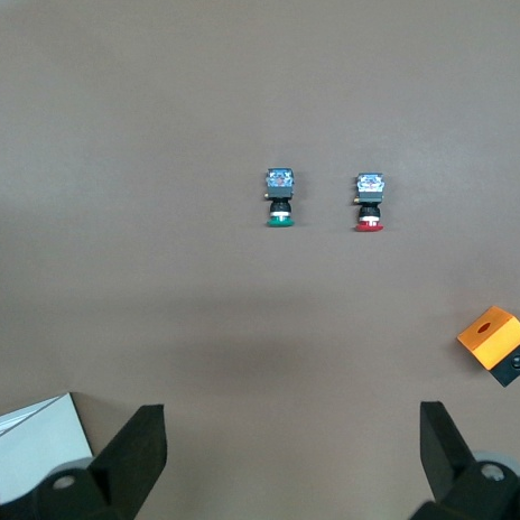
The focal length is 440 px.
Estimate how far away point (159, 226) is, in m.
0.636
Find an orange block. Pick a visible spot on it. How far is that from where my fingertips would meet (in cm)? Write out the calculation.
Where the fingertips would meet: at (293, 410), depth: about 16.4 cm
Orange block: at (497, 332), depth: about 55.8 cm
Forward = object depth - fingertip depth = 55.8 - 16.4 = 39.4 cm
Right of the fingertips: about 23.7 cm
Down from the fingertips: about 4.3 cm
Straight-line distance = sqrt(forward^2 + right^2 + down^2) = sqrt(39.4^2 + 23.7^2 + 4.3^2) = 46.2 cm
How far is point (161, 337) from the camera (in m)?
0.648
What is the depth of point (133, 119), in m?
0.625
